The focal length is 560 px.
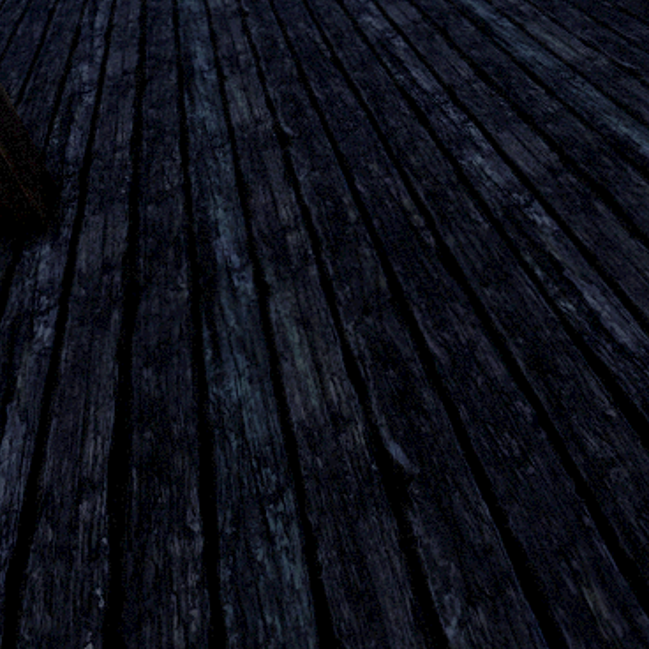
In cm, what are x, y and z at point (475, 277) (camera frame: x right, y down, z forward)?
(57, -18, 210)

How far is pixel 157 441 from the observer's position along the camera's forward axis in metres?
1.79

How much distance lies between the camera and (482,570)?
4.63 ft

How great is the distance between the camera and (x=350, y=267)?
2221 mm

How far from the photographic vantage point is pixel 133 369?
2002mm

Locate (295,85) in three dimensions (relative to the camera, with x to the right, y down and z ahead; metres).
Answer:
(-0.17, -1.45, 3.37)

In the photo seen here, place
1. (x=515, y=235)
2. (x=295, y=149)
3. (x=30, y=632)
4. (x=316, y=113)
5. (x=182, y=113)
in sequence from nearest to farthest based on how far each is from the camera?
(x=30, y=632), (x=515, y=235), (x=295, y=149), (x=316, y=113), (x=182, y=113)

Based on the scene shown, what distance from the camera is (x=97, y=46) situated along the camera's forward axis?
13.5 feet

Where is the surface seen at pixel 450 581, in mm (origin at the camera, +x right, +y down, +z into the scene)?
(316, 632, 1406)

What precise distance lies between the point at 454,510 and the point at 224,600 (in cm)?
63

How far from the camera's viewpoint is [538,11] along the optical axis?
3.77 metres

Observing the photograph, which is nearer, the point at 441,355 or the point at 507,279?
the point at 441,355

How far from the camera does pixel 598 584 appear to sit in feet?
4.44

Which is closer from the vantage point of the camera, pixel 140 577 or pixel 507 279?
pixel 140 577

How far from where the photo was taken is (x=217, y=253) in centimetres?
237

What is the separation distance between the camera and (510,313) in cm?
196

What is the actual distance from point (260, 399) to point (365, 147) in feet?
5.08

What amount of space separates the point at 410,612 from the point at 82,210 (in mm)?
2258

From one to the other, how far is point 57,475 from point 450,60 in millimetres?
3072

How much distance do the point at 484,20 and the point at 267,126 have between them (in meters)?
1.87

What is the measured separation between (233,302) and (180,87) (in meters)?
2.06

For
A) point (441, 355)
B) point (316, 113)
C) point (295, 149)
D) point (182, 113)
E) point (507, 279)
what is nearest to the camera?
point (441, 355)

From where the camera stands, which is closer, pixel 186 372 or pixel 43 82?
pixel 186 372
